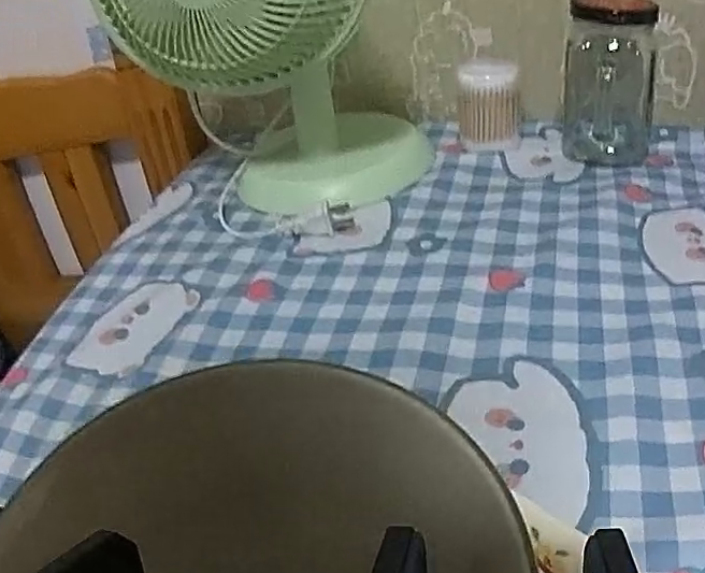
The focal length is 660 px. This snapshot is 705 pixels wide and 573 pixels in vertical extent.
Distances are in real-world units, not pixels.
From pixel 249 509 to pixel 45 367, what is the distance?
0.329 m

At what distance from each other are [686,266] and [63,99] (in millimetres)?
668

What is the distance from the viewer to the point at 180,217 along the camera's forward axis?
0.559 meters

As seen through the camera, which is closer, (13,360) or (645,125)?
(645,125)

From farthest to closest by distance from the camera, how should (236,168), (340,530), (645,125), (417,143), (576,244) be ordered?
1. (236,168)
2. (417,143)
3. (645,125)
4. (576,244)
5. (340,530)

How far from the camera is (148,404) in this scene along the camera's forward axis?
15.9 cm

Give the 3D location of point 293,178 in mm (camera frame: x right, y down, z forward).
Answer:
(-49, -88, 537)

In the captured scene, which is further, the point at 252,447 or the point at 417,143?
the point at 417,143

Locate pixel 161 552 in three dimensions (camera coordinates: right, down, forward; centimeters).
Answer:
(-5.0, 6.3, 15.1)

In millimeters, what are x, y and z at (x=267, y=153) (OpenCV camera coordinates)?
(-79, -120, 588)

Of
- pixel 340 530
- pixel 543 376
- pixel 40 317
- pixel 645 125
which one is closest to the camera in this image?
pixel 340 530

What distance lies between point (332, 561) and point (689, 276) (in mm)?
333

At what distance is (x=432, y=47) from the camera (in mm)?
603

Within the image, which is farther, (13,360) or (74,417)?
(13,360)

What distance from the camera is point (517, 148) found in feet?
1.863

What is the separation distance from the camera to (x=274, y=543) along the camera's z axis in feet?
0.494

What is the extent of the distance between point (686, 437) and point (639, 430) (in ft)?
0.077

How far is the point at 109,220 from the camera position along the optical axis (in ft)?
2.610

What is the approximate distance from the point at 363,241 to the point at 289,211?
82 mm

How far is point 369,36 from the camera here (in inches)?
24.12

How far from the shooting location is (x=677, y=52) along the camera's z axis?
1.748ft

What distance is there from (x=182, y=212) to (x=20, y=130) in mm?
350

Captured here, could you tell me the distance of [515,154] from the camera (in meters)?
0.558
